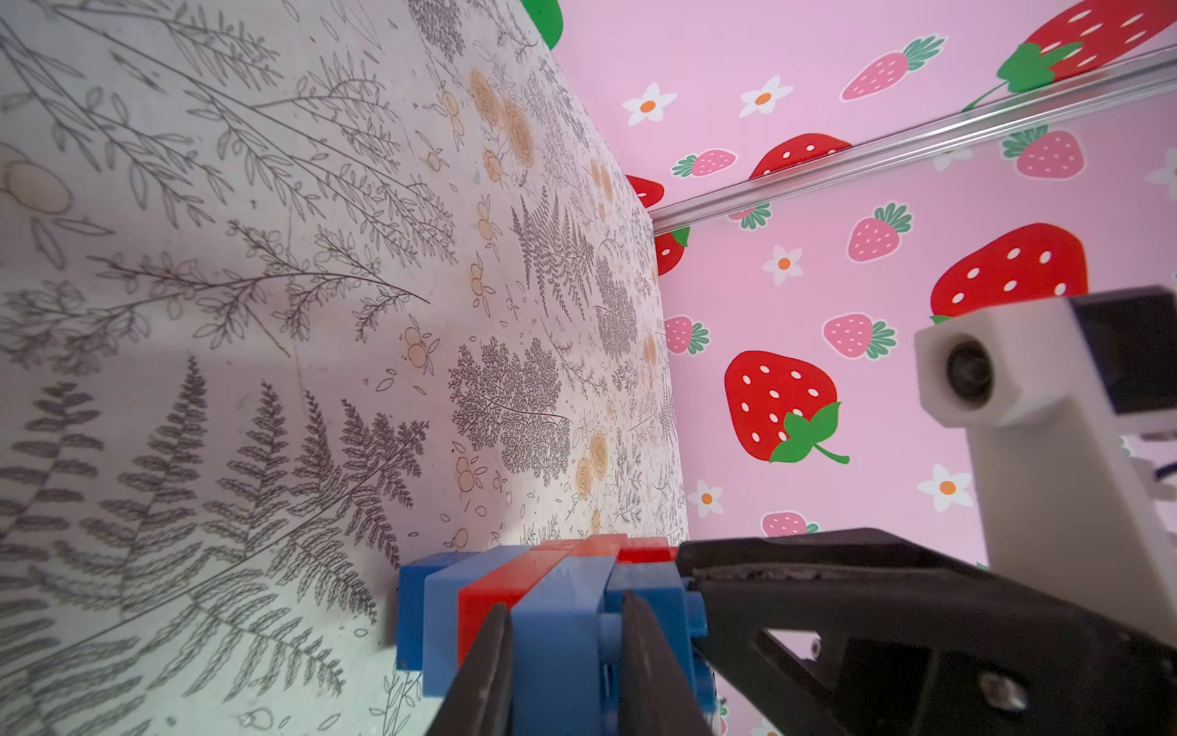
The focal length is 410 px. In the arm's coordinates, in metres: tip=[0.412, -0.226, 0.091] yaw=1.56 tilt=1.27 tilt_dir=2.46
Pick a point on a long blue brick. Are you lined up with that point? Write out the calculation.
Long blue brick: pixel (411, 601)
Spot straight below the gripper: (467, 608)
Offset right in the image ≈ 0.024 m (as if seen from straight overhead; perspective puts the point's pixel left of the landing spot)
Offset up in the image ≈ -0.003 m
Image right, in the arm's axes = (cos(yaw), sin(yaw)) = (cos(1.56), sin(1.56)) = (0.011, 1.000)
Image up, in the arm's axes = (-sin(yaw), cos(yaw)) = (-1.000, 0.011)
Move = offset right · image right + offset up · image up = 0.024 · (0.011, 1.000) + (-0.003) · (-1.000, 0.011) = (0.003, 0.024) m
Goal = tip + move = (0.412, -0.226) + (0.003, 0.024) = (0.415, -0.202) m
Distance to move = √(0.003² + 0.024²) = 0.024 m
Lined up (within 0.02 m)? 0.024 ≥ 0.02, so no
